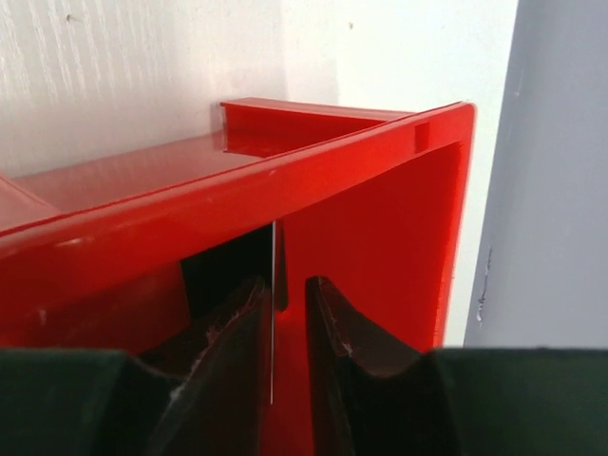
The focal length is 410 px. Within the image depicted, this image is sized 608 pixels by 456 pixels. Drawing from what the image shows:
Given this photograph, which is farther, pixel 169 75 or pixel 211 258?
pixel 211 258

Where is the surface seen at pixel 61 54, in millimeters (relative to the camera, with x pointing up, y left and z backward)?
(46, 65, -107)

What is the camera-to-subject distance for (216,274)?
0.158m

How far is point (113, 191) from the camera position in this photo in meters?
0.098

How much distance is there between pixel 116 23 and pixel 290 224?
0.328 feet

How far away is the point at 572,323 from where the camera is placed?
0.427 meters

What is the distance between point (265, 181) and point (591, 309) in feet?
1.497

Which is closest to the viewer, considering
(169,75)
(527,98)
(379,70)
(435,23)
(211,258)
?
(169,75)

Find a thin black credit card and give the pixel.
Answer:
[273,276]

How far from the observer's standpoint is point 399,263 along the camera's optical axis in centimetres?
14.9

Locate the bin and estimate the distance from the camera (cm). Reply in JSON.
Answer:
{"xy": [351, 171], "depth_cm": 8.8}

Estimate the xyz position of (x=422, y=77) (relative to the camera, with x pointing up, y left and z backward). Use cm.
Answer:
(9.2, -7.2, -25.0)

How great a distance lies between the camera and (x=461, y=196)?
0.132m

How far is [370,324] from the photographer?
0.091 metres

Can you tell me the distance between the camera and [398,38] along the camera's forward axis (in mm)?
221

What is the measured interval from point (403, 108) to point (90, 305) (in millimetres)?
195

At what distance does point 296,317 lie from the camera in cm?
19.9

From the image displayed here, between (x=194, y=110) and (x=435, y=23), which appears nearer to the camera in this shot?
(x=194, y=110)

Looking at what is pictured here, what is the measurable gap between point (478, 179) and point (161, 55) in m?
0.316
